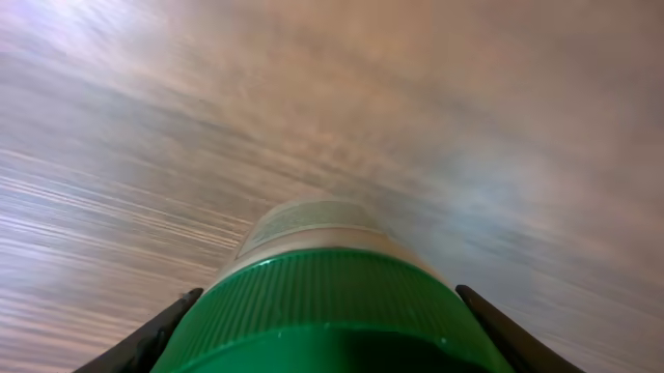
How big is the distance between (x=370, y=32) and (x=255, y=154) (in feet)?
0.279

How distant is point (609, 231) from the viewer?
0.222 meters

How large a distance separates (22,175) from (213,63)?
107 millimetres

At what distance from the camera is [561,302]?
9.14 inches

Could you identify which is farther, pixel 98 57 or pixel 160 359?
pixel 98 57

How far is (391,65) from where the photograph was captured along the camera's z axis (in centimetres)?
17.4

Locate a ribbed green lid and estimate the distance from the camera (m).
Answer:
(332,310), 0.058 m

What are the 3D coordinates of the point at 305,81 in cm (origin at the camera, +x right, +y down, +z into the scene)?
(-1.4, -5.3, 17.0)

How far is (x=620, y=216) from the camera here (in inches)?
8.68

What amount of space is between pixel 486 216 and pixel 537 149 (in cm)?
4.9

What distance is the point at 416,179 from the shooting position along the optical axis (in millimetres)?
192

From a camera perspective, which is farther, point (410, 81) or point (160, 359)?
point (410, 81)

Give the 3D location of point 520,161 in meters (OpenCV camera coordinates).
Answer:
(0.111, -0.015, 0.199)

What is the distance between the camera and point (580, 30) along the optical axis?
0.184m

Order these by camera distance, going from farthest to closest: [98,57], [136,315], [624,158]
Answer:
[624,158], [136,315], [98,57]

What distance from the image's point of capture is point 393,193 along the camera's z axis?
0.192m

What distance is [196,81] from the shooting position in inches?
6.39

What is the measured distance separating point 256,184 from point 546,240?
186 millimetres
